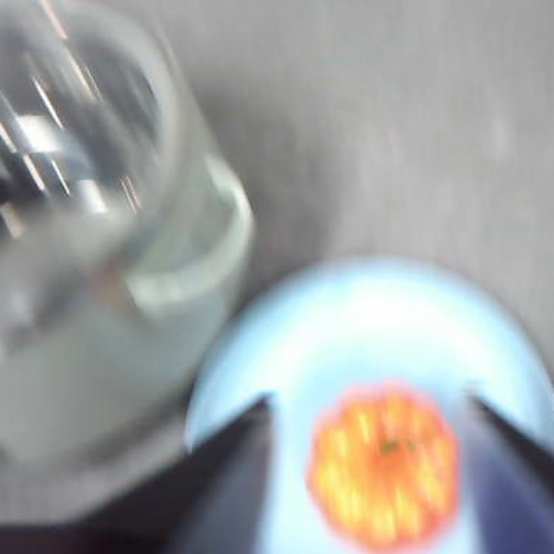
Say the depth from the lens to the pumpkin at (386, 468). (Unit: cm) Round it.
The pumpkin at (386, 468) sits about 29 centimetres away.
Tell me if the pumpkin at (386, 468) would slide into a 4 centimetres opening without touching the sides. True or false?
False
